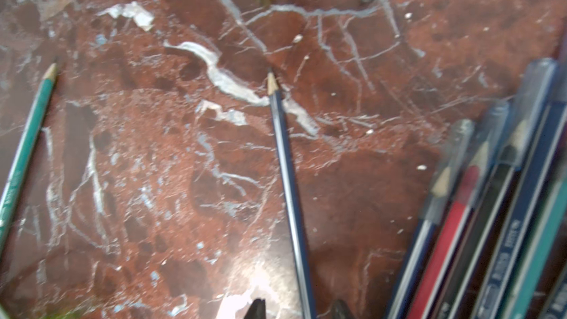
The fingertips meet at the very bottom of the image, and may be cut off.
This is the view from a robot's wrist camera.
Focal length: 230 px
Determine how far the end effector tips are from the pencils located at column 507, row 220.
4 inches.
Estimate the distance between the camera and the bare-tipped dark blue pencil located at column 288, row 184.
5 inches.
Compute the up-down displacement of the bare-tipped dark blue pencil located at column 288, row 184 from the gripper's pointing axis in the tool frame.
Up by 1 inch.
